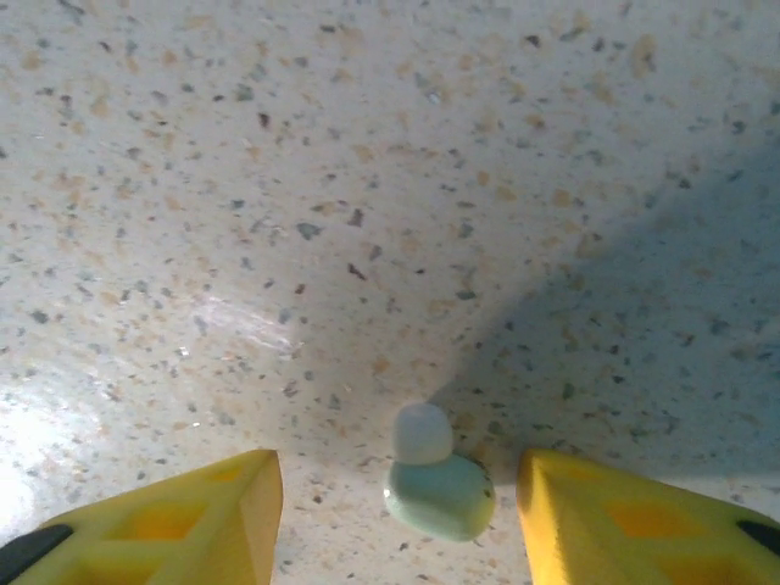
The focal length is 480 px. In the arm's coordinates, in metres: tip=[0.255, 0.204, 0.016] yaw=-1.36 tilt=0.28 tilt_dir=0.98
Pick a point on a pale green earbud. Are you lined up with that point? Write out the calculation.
Pale green earbud: pixel (438, 494)
Going straight down, the gripper lands at: (401, 467)
Offset right in the picture ≈ 0.007 m
Offset up in the picture ≈ -0.004 m
Picture right, in the arm's axes = (cos(yaw), sin(yaw)) = (cos(-1.36), sin(-1.36)) = (0.209, -0.978)
Picture up, in the arm's axes = (-sin(yaw), cos(yaw)) = (0.978, 0.209)
Move = offset right × picture right + offset up × picture up = 0.007 × (0.209, -0.978) + (-0.004) × (0.978, 0.209) = (-0.002, -0.008) m
Target = tip + move = (0.255, 0.204) + (-0.002, -0.008) = (0.253, 0.196) m
Length of the move = √((-0.002)² + (-0.008)²) = 0.008 m
Lined up (within 0.02 m)? 0.008 < 0.02, so yes
